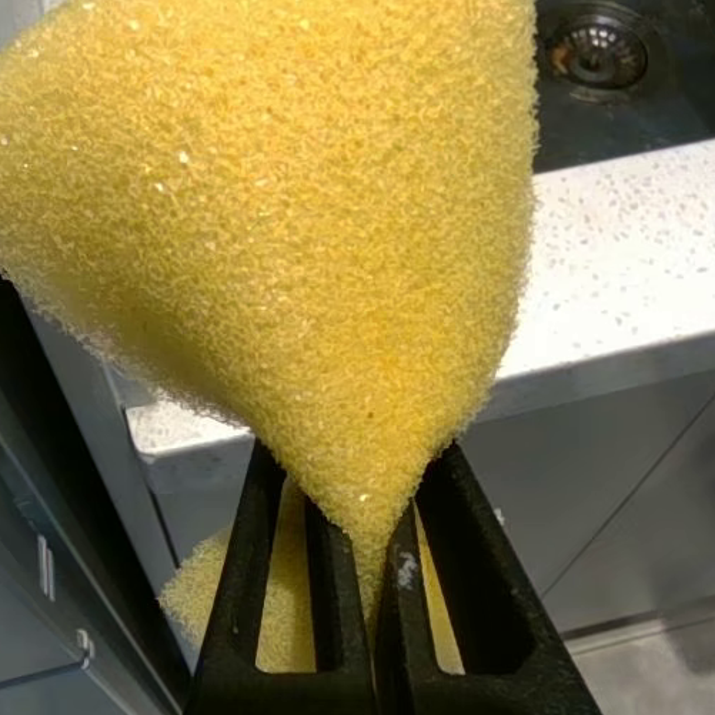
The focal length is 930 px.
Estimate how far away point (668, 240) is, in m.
0.414
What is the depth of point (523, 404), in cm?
41.7
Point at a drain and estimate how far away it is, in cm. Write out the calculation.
Pixel: (598, 44)
Edges: (558, 21), (644, 79)
Size in pixels = sqrt((644 - 558)**2 + (79 - 21)**2) = 104 px
Real size ~ 9.0 cm
Depth = focal length * real size / size in pixels = 930 * 9.0 / 104 = 80.5 cm
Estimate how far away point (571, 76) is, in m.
0.771
